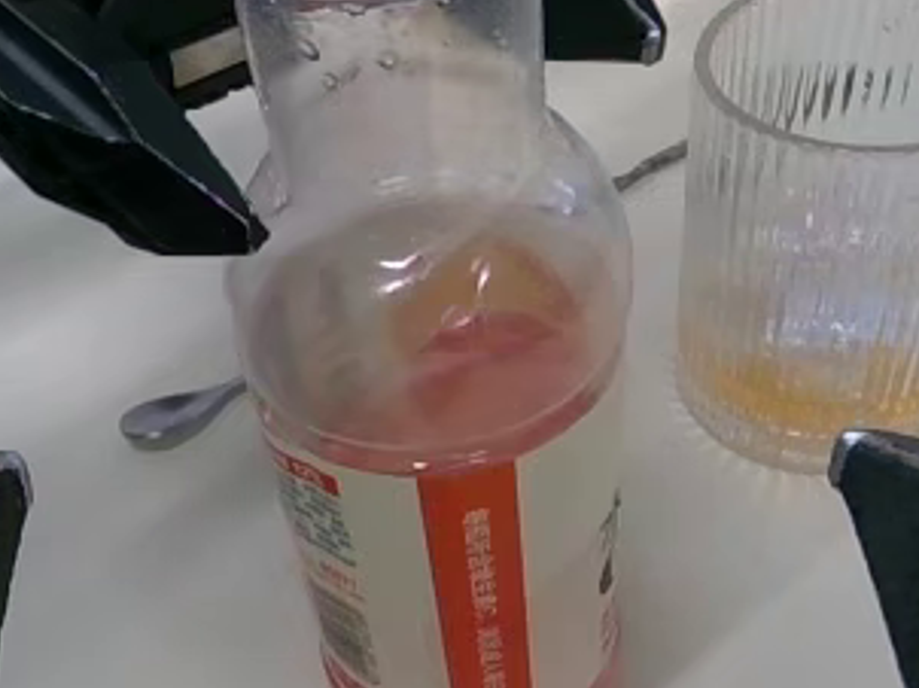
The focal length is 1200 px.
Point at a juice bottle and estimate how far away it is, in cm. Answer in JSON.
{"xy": [430, 308], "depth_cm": 15.8}
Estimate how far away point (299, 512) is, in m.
0.19
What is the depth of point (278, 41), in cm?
14.2
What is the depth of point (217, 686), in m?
0.27
